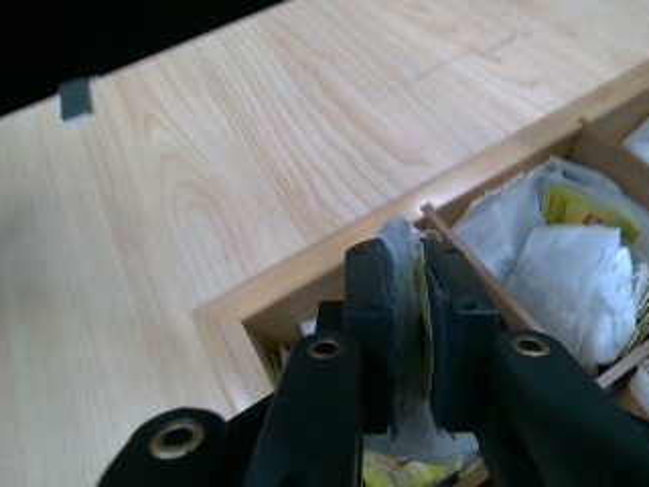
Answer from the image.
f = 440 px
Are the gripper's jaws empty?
No, they're holding something.
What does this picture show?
A black gripper is holding a thin, whitish packet with some yellow on it above a divided wooden box of similar packets, on a light wood-grain surface.
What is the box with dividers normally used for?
Storing and sorting small items.
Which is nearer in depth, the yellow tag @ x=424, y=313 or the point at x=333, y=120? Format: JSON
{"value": "yellow tag @ x=424, y=313"}
